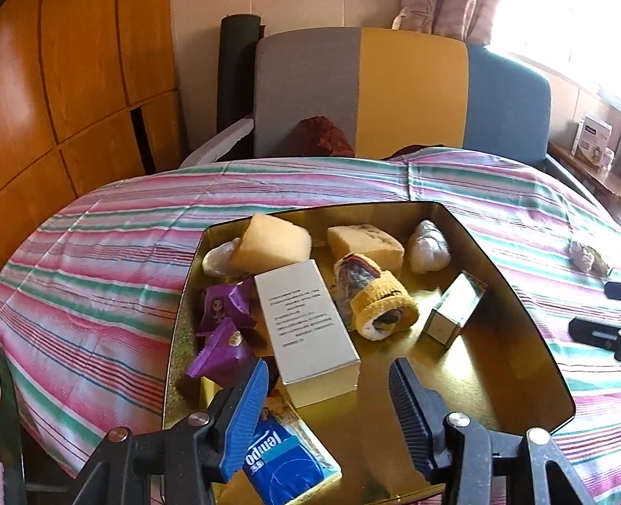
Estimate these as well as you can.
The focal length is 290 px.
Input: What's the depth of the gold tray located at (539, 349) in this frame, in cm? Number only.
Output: 16.0
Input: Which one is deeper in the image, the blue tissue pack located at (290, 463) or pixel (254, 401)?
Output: blue tissue pack located at (290, 463)
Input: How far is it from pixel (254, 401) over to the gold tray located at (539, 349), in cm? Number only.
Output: 21.2
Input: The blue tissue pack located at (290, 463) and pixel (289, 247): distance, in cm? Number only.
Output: 18.5
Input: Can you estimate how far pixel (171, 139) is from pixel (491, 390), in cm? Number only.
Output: 146.6
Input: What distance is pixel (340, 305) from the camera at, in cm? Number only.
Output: 22.5
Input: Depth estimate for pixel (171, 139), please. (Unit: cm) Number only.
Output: 119.4
